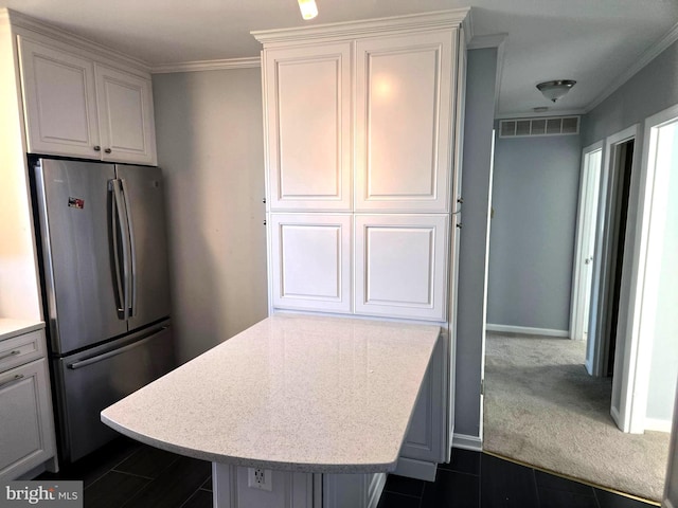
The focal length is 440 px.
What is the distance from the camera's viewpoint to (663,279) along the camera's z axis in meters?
2.75

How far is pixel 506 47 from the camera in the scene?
248 centimetres

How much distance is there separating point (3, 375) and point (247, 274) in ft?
4.61

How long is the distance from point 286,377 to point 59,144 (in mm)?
1826

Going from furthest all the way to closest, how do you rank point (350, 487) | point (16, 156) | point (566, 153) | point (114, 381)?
point (566, 153), point (114, 381), point (16, 156), point (350, 487)

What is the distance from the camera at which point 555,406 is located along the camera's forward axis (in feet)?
10.5

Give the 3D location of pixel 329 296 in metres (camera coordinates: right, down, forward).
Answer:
(-0.05, 0.23, 2.39)

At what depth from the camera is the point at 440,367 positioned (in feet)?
7.45

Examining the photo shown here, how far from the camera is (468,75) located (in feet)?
7.82

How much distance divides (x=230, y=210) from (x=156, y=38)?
1089 mm

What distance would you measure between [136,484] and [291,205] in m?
1.72

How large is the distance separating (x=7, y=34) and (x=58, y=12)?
284 millimetres

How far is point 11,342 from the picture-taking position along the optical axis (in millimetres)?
2146

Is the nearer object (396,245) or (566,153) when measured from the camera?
(396,245)

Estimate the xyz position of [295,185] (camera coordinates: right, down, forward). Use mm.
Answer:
(-239, -371, 2373)

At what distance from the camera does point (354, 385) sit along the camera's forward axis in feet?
5.09

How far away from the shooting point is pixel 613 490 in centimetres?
230

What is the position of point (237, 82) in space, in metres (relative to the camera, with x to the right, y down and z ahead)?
(-0.66, -1.12, 2.85)

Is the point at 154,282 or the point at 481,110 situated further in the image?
the point at 154,282

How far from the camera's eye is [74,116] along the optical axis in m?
2.42

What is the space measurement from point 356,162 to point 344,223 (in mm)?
323

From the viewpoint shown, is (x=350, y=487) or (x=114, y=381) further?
(x=114, y=381)

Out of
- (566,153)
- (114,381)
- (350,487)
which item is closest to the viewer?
(350,487)
